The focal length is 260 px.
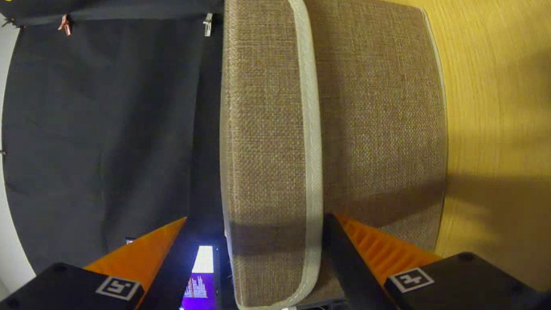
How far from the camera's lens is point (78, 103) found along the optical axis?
0.83 meters

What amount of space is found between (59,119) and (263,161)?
44.27 inches

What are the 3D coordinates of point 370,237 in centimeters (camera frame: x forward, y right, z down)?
(12.3, 4.8, 4.9)

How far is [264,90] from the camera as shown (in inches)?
5.38

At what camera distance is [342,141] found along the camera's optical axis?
161 mm

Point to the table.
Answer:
(486, 15)

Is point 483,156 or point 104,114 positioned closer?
point 483,156

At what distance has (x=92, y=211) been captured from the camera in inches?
34.18

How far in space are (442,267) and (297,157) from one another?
98 mm

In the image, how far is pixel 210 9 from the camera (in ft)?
2.88

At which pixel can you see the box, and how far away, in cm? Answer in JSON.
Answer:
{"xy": [375, 112], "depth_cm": 16.7}

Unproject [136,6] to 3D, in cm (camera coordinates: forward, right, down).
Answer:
(80.1, -57.3, -67.4)

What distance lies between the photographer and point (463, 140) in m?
0.18

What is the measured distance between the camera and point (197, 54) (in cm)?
91.3

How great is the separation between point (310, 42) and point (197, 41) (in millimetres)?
939

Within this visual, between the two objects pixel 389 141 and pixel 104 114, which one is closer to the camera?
pixel 389 141

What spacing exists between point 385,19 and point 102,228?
116.8 cm

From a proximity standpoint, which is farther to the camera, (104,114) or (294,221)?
(104,114)

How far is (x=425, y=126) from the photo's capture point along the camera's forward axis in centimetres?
18.2
